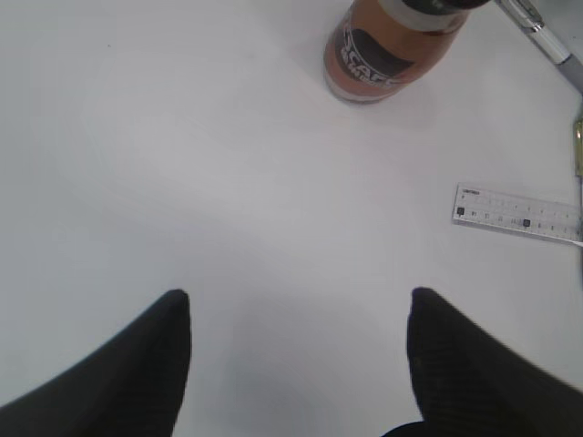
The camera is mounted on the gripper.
How far is the point at x=577, y=342 from where the picture was taken? (in centimetres) A rough figure will do.
34
The point at x=19, y=198: more than 40 centimeters from the lens or not? Yes or no?
no
distance from camera to the point at x=46, y=326? (in centimetres) A rough figure will do.
28
